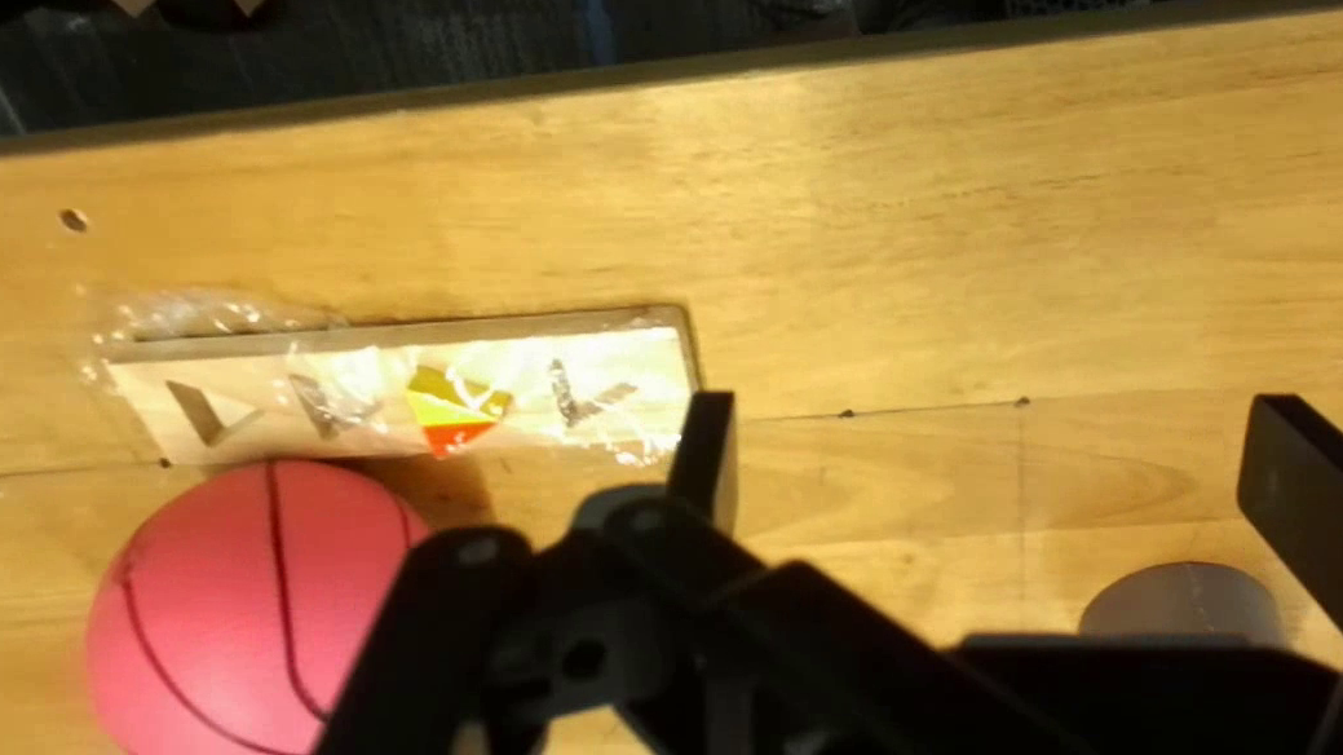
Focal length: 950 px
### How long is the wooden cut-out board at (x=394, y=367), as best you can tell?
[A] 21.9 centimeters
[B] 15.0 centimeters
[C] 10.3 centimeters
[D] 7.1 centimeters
[A]

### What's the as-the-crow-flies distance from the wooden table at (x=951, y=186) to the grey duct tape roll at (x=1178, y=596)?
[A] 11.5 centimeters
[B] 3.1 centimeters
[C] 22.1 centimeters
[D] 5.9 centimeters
[C]

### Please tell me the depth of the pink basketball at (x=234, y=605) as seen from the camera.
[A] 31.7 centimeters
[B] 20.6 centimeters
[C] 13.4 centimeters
[A]

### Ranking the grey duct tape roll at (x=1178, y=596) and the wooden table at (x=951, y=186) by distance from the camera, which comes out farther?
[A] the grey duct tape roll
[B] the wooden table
[A]

